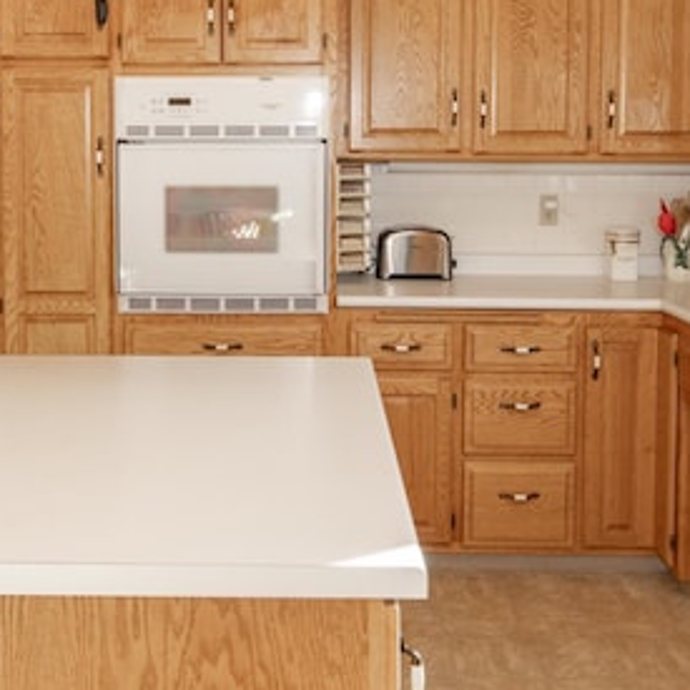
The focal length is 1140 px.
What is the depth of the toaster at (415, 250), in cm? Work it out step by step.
Edge pixels: (375, 258), (454, 259)
True size ≈ 27.2 cm
Size in the image = √((454 - 375)² + (259 - 258)²) = 79 px
Distance = focal length · true size / size in the image = 1140 · 27.2 / 79 = 392.5 cm
